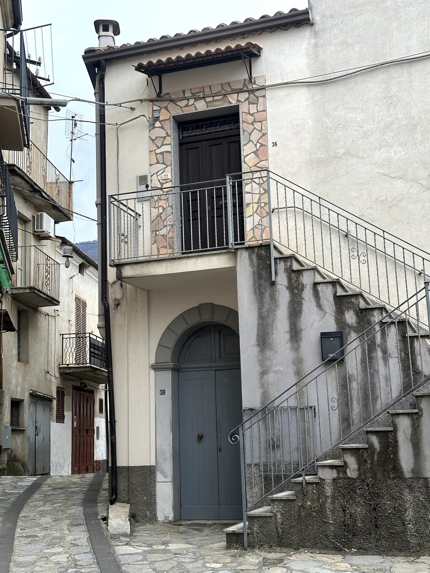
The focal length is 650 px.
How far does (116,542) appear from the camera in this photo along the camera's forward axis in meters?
7.84

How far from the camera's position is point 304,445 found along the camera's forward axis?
8.37 meters

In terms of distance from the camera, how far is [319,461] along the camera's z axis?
815cm

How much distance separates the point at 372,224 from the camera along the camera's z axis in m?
9.30

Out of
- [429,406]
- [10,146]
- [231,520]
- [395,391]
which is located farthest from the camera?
[10,146]

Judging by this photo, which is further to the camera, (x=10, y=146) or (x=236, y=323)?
(x=10, y=146)

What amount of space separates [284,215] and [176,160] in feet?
6.99

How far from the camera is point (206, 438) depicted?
991 cm

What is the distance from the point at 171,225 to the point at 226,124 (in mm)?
1994

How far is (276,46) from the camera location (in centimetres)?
1017

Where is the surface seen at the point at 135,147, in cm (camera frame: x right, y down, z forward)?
(-130, -228, 1056)

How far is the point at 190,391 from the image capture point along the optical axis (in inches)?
399

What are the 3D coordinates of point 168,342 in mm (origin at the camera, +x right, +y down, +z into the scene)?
(-718, 862, 9984)

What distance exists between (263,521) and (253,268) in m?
3.35

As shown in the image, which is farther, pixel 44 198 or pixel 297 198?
pixel 44 198

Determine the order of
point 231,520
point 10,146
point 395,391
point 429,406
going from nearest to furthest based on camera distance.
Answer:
point 429,406, point 395,391, point 231,520, point 10,146

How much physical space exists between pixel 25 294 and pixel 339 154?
10.4m

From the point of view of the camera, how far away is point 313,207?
9.70 meters

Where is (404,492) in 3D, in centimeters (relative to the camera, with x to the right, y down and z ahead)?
(194, 211, 661)

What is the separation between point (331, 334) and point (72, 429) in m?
14.6

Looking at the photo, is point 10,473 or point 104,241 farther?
point 10,473

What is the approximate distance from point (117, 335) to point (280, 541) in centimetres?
438

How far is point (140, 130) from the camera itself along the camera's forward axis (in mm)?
10602
